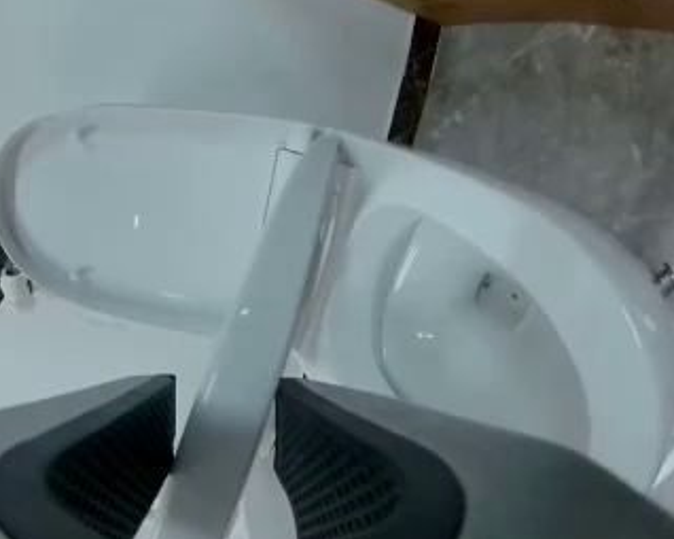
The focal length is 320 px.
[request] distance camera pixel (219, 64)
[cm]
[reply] 55.3cm
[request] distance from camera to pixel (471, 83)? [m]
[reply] 0.690m
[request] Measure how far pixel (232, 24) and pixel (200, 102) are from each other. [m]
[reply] 0.183m
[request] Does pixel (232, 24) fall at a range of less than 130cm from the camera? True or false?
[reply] true
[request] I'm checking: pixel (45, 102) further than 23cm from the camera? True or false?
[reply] true
